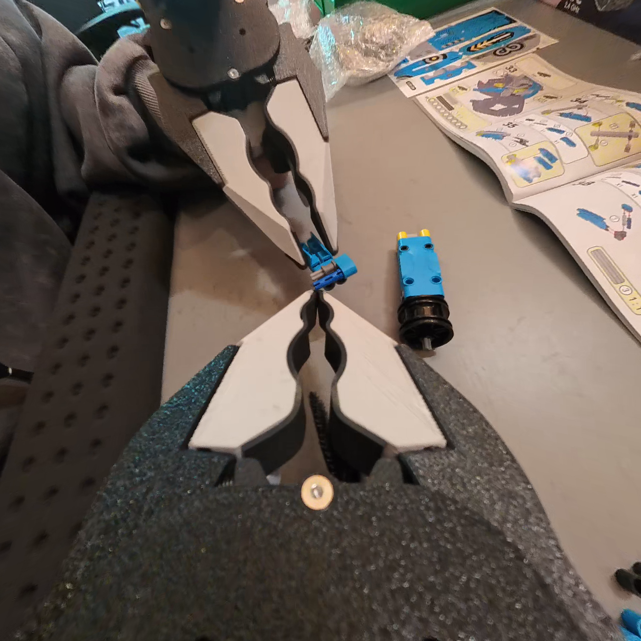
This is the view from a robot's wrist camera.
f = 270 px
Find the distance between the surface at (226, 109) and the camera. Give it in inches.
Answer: 6.7
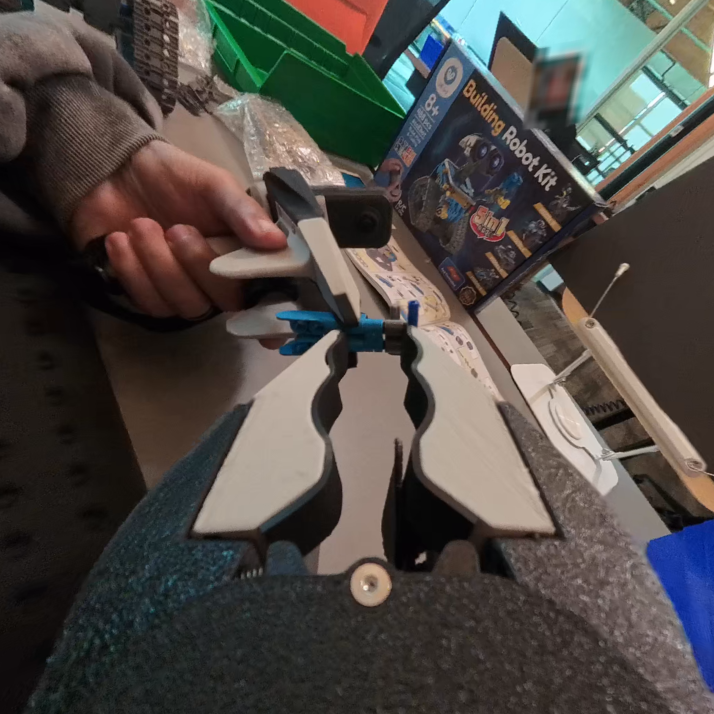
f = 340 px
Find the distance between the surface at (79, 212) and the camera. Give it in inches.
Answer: 8.1
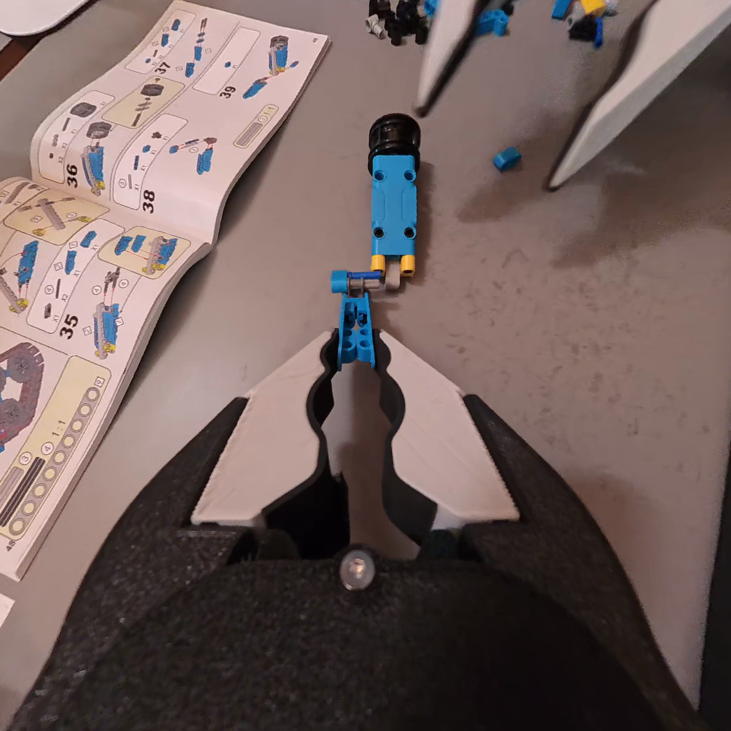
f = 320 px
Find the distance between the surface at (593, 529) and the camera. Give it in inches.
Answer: 2.5
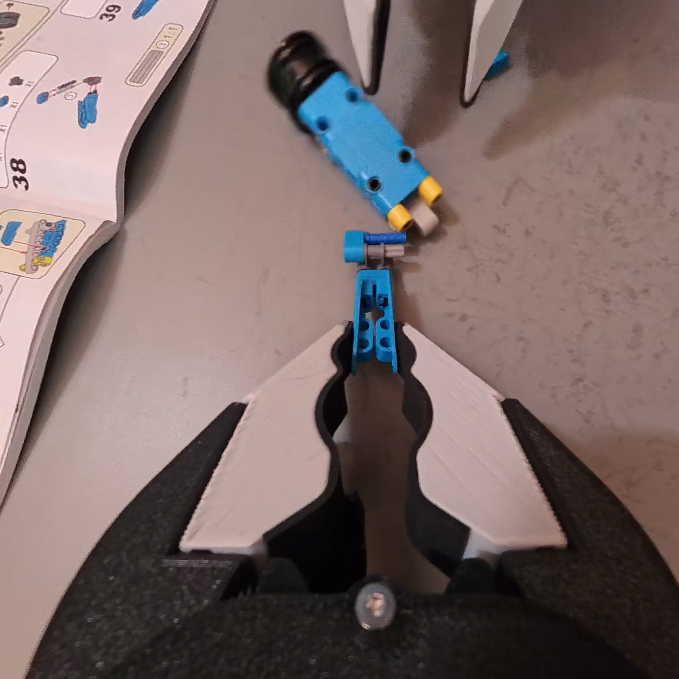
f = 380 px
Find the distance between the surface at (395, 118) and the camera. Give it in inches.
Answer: 7.3
